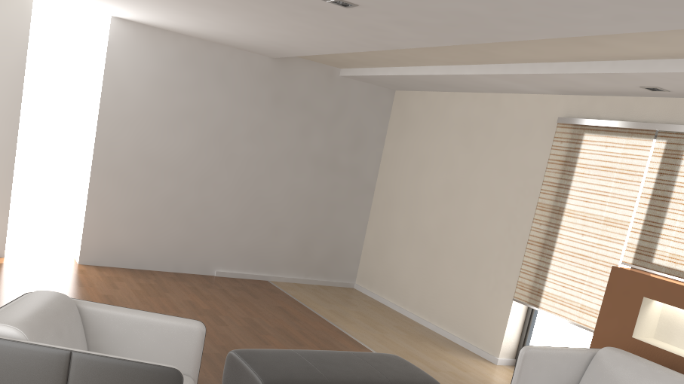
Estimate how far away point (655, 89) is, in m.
4.712
